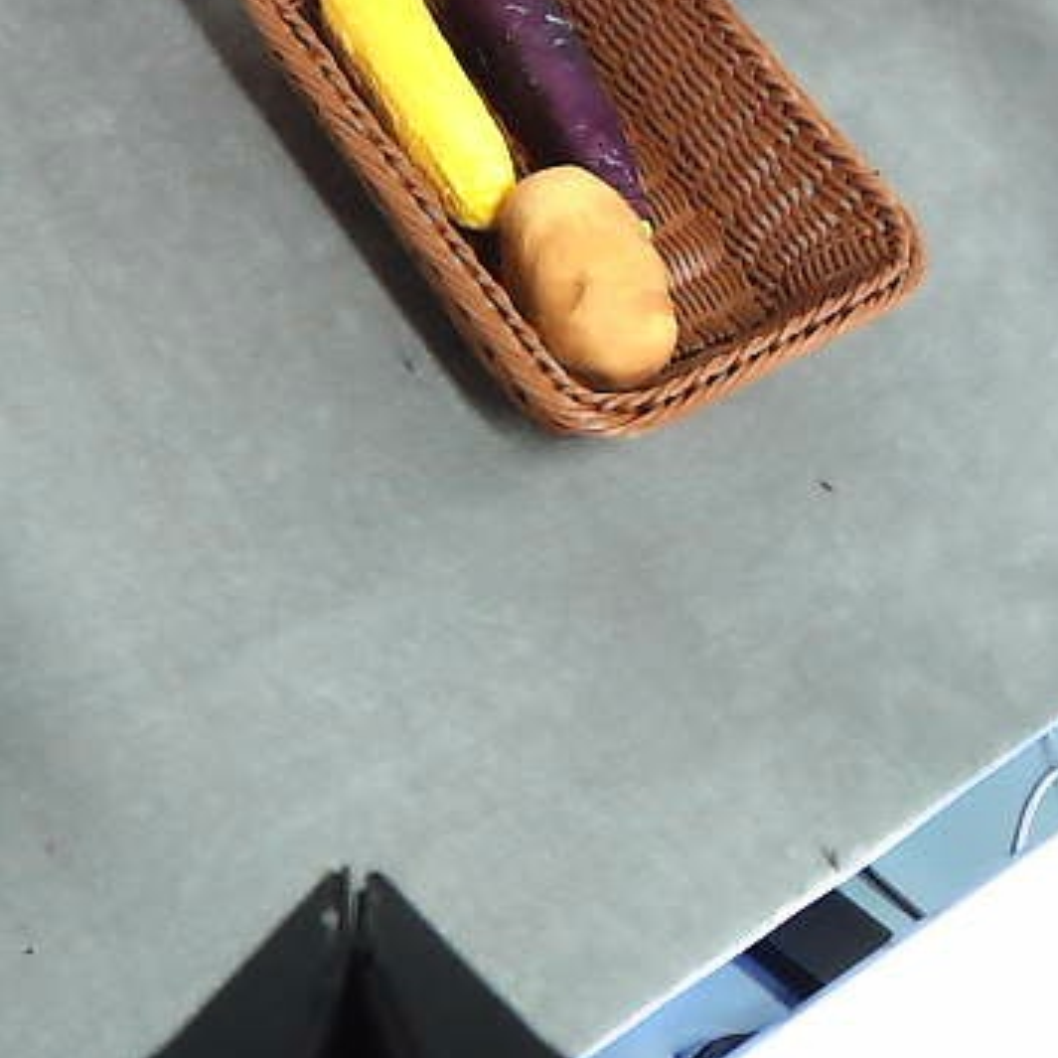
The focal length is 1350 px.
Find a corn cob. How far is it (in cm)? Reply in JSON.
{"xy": [415, 84], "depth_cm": 54.0}
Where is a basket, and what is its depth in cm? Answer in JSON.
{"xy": [779, 213], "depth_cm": 57.7}
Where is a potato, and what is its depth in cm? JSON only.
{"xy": [588, 275], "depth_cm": 51.1}
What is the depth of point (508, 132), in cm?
58.1
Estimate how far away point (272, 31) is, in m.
0.534
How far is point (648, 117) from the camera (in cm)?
60.5
